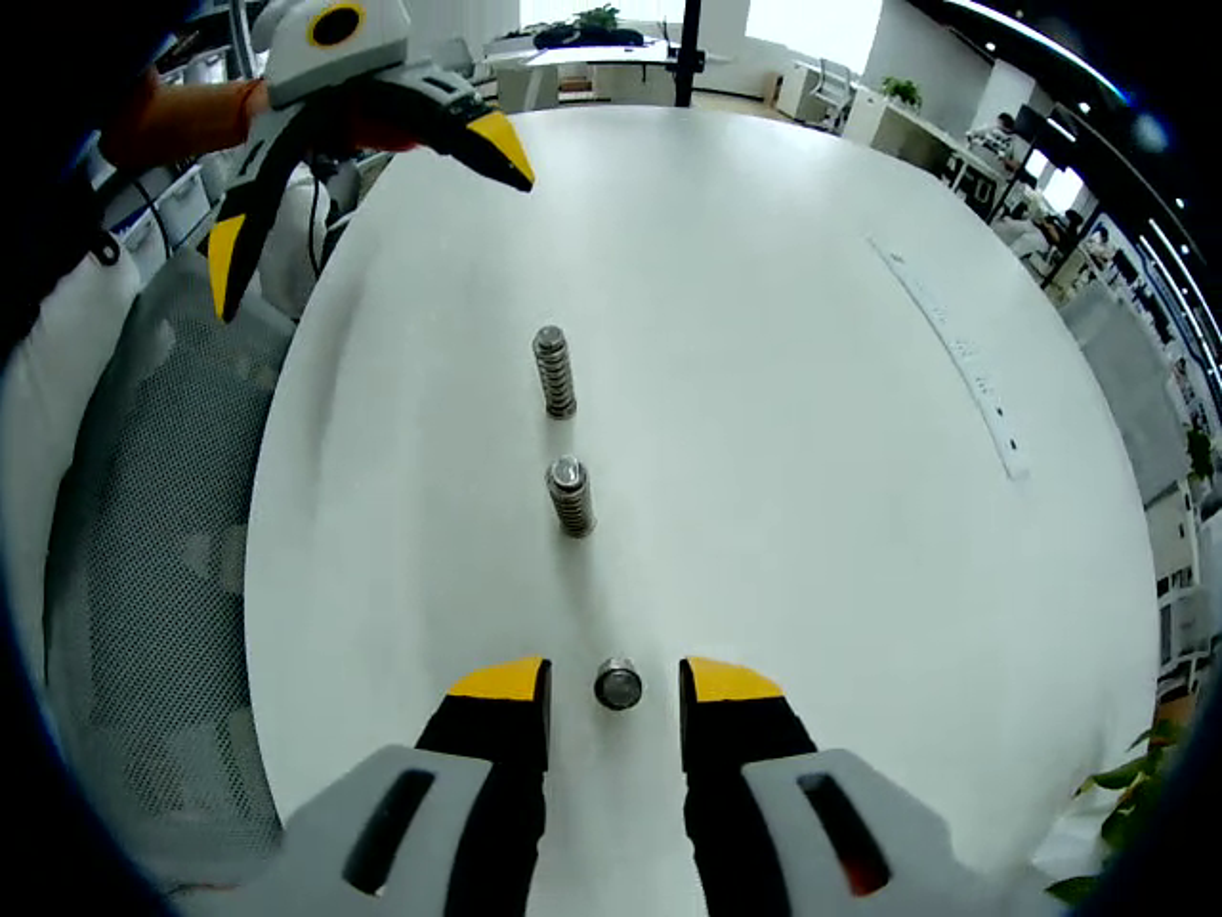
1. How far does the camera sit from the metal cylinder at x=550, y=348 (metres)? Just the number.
0.161
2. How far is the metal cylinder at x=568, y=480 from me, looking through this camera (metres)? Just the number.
0.135
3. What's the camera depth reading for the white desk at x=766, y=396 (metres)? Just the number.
0.222
